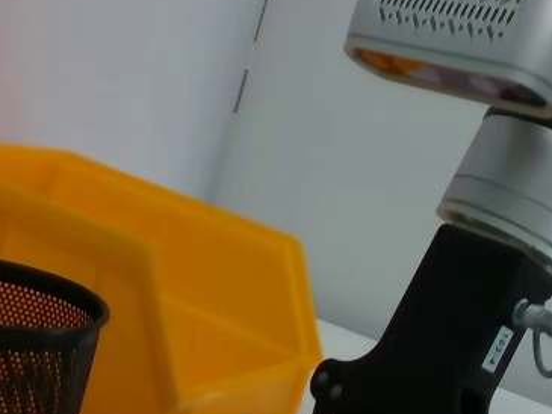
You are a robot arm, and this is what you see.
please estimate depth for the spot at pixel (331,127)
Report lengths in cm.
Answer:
88.3 cm
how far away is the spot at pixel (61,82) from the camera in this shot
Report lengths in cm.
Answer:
62.3 cm
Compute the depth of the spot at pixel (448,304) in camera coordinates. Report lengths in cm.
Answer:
34.2 cm
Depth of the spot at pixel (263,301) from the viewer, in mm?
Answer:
525 mm
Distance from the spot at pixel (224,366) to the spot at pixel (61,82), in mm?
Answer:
228 mm
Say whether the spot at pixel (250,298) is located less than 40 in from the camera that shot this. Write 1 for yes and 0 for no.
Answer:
1
